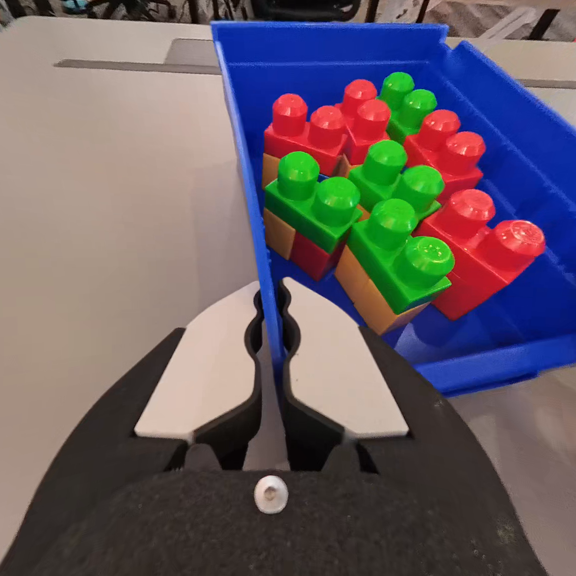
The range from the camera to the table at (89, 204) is 26.1 cm.
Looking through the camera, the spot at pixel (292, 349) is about 10.1 cm away.
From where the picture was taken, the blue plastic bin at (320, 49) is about 25.1 cm away.
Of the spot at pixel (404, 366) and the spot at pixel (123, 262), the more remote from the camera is the spot at pixel (123, 262).
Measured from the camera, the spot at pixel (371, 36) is 25.4 cm away.
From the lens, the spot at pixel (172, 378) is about 7.3 cm away.
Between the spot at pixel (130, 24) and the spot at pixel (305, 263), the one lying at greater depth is the spot at pixel (130, 24).
